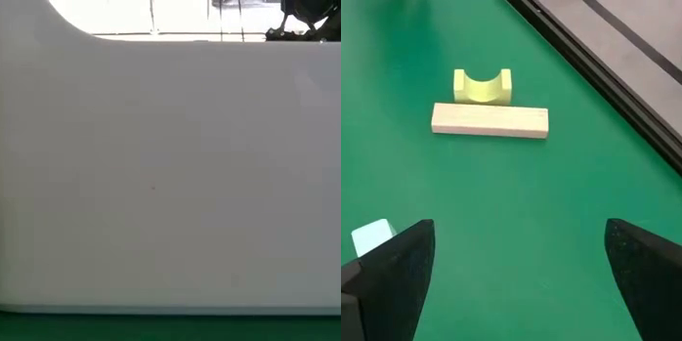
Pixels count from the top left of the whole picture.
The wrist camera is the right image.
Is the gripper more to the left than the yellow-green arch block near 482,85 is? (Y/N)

N.

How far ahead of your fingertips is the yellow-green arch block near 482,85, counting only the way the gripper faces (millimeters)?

Approximately 263mm.

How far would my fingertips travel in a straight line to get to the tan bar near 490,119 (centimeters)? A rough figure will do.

Approximately 23cm.

